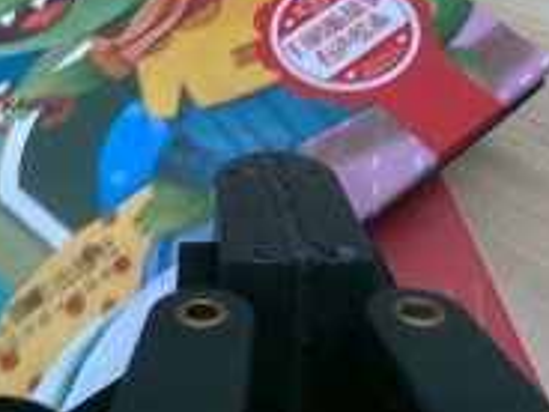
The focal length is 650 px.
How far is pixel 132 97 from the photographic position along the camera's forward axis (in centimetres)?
12.8

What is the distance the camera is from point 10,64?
0.437 ft

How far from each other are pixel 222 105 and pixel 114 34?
0.03 metres

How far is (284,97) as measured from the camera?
127 millimetres

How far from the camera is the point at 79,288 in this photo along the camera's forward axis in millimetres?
111

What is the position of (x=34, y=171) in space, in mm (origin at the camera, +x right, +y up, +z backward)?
(-47, 7, -122)

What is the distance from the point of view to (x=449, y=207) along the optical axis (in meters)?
0.14

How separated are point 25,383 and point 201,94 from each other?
2.54 inches

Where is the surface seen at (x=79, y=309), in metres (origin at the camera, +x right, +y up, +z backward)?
(-0.032, -0.017, -0.104)

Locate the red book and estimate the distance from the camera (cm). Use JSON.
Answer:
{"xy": [463, 273], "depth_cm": 13.2}

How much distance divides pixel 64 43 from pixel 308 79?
0.175 ft

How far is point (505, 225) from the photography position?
14.8 cm

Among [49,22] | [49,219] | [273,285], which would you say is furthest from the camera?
[49,22]

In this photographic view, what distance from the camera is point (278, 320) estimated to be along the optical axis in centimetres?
7.5

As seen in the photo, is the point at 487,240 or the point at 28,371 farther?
the point at 487,240

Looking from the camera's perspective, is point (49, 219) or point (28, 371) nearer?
point (28, 371)

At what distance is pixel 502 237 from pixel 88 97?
9.4 centimetres

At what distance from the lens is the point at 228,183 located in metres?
0.09
